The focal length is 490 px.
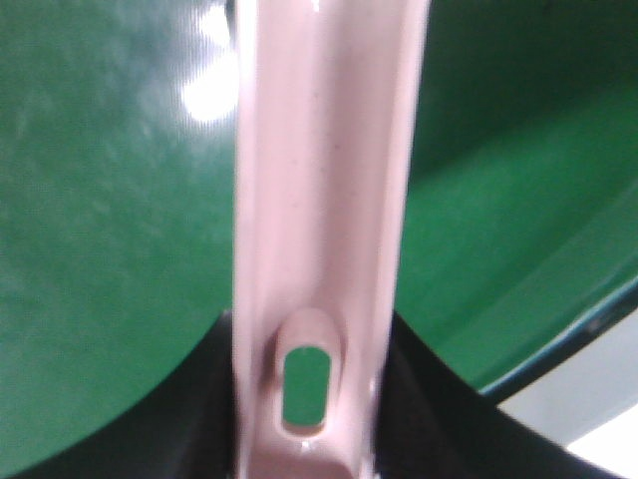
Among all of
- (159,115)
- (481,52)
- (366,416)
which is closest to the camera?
(366,416)

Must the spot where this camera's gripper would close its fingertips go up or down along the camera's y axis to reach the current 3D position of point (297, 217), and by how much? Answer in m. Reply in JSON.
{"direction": "up", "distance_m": 0.030}

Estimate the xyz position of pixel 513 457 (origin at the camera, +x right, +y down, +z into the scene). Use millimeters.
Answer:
(26, 31, 64)

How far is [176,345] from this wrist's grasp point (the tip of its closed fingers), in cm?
13.6

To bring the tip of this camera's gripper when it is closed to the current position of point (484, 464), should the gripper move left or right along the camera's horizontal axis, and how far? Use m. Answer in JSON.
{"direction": "right", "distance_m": 0.023}

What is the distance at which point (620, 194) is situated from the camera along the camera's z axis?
0.170m

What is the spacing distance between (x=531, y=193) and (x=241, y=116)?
0.117m

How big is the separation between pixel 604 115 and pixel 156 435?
15.6 centimetres

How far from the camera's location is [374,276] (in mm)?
103

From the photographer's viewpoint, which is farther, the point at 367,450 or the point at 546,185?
the point at 546,185

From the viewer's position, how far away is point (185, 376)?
8.4 centimetres

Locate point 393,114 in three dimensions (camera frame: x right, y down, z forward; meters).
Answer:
(0.018, -0.021, 0.102)

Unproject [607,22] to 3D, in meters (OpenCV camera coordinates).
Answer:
(0.085, -0.055, 0.141)

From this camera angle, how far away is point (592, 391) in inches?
7.43

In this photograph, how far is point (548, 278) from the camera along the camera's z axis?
19.3cm

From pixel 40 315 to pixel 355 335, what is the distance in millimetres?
192

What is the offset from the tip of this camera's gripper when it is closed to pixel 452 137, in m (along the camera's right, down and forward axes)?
(0.048, -0.057, 0.044)

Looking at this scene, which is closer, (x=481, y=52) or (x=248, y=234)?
(x=248, y=234)

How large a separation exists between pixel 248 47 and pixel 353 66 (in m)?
0.022

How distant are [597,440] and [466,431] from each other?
0.505 feet

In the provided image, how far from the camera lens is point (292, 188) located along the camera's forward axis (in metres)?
0.108

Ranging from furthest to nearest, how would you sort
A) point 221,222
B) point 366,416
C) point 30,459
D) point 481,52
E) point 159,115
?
point 30,459 → point 221,222 → point 159,115 → point 481,52 → point 366,416

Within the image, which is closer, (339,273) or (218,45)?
(339,273)

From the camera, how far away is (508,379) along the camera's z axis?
0.226 m

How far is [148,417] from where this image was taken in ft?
0.241

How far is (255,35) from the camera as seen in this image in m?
0.097

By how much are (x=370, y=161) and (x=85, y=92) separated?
11.3 cm
